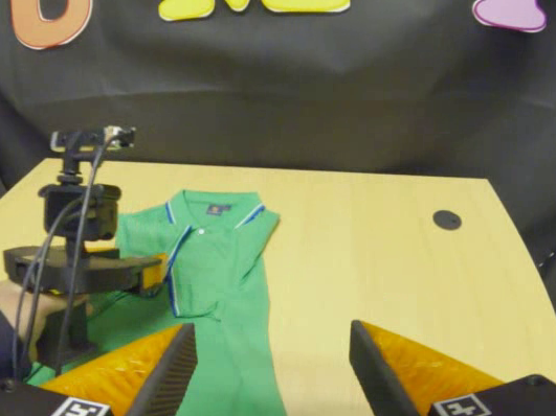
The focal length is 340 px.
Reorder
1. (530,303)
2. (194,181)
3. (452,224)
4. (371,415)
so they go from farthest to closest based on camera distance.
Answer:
(194,181)
(452,224)
(530,303)
(371,415)

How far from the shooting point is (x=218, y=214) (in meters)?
0.602

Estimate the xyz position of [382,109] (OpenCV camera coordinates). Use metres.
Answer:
(0.202, -0.212, 0.596)

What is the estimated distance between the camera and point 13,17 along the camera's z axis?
497 millimetres

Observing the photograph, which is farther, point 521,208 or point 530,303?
point 521,208

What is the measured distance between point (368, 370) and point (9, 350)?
273mm

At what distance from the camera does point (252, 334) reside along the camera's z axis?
0.390 meters

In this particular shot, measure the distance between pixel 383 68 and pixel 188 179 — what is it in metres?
0.467

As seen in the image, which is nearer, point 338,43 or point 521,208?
point 338,43

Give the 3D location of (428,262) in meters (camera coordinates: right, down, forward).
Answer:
(0.236, 0.101, 0.484)

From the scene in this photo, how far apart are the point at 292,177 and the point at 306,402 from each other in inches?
19.81

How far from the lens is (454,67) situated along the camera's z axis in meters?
0.508

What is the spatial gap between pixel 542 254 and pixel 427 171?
0.559 m

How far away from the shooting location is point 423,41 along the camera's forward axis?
0.485 m

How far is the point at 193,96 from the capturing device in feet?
2.050

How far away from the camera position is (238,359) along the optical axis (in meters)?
0.359

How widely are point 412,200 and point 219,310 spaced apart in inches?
16.89

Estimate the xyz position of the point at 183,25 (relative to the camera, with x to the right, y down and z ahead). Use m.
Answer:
(-0.176, -0.385, 0.524)

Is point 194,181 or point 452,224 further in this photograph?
point 194,181

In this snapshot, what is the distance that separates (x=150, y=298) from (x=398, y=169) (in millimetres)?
564

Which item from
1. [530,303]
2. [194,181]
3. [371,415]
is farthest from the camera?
[194,181]

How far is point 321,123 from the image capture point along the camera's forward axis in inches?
25.15

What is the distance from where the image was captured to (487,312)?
388mm
